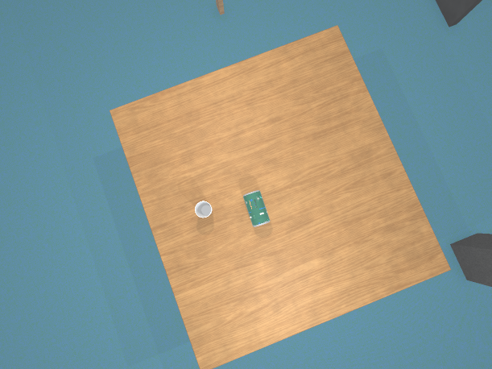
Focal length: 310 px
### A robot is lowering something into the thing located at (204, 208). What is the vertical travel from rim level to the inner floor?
Roughly 84 millimetres.

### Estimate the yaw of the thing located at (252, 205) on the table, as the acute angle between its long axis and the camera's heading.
Roughly 15°.

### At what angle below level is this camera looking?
Roughly 83°.

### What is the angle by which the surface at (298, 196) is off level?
Roughly 0°.

